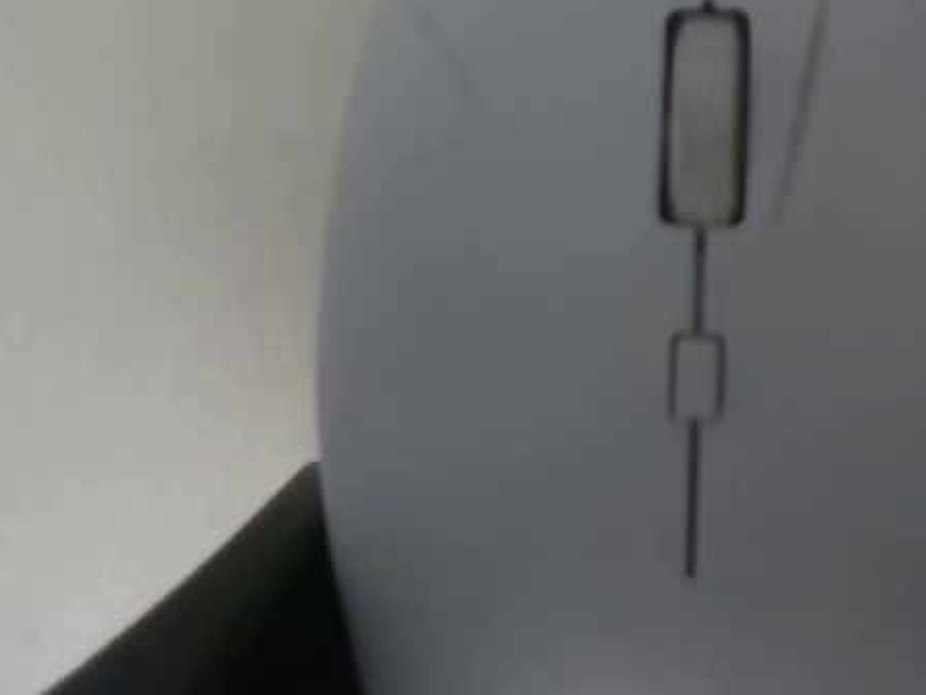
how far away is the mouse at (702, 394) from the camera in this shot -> about 9.6 centimeters
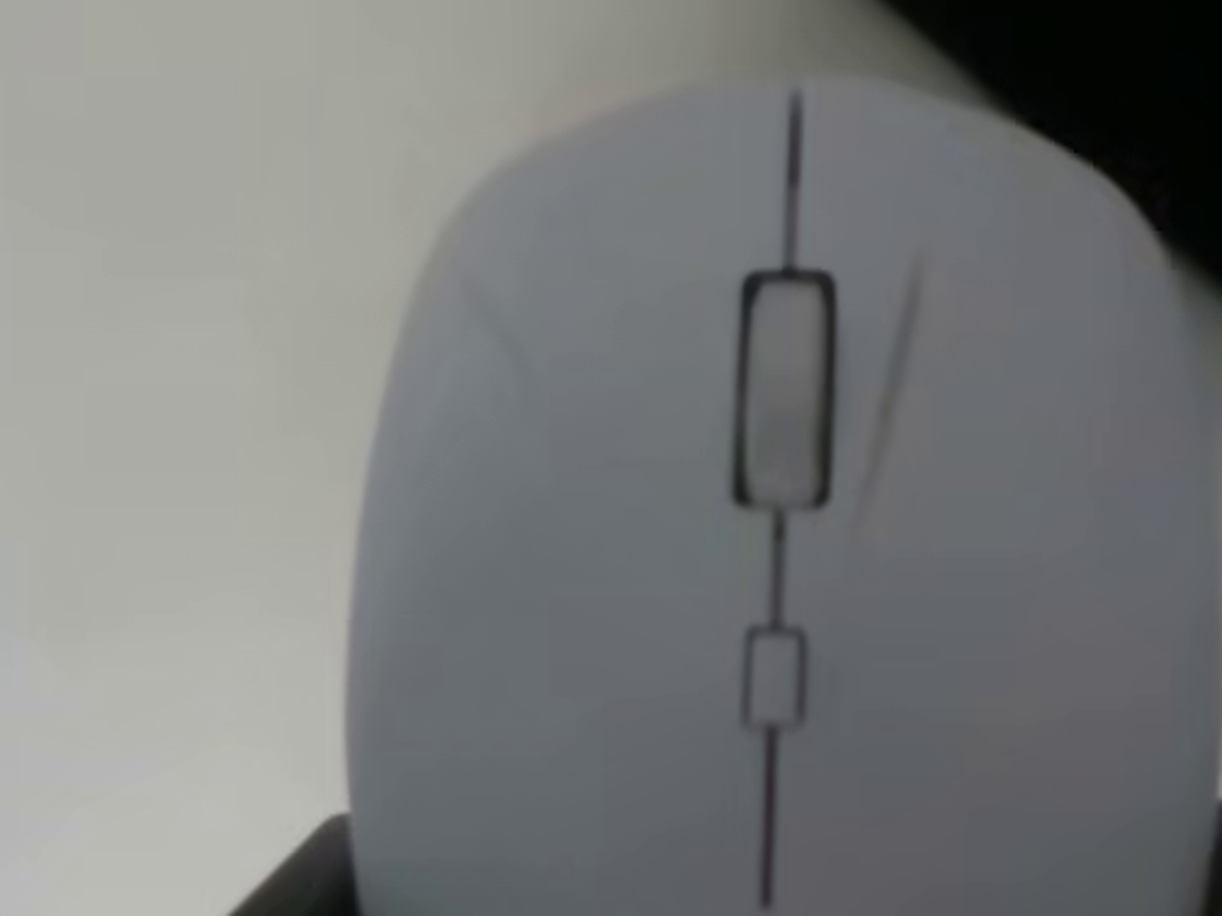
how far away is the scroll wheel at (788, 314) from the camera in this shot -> about 10.0 centimeters
